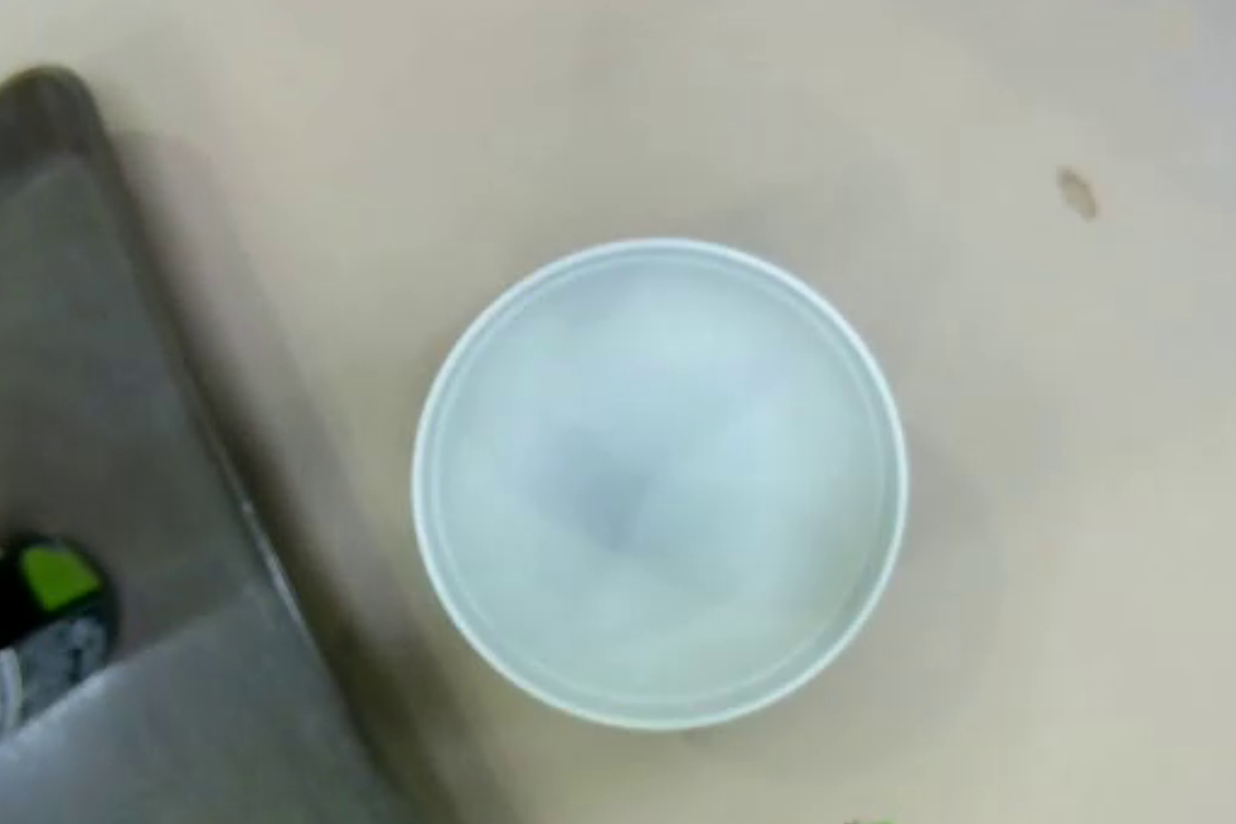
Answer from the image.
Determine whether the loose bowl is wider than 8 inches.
No
